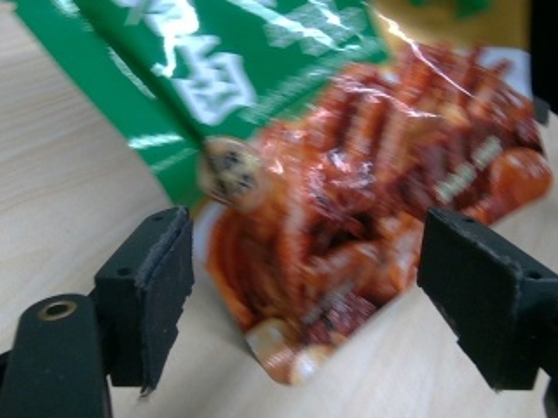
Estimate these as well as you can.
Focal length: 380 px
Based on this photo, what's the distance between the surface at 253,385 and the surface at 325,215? roughly 73 millimetres
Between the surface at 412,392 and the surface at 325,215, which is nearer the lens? The surface at 325,215, it seems.
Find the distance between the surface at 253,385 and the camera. That's 147 millimetres.
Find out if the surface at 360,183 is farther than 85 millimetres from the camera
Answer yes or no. Yes
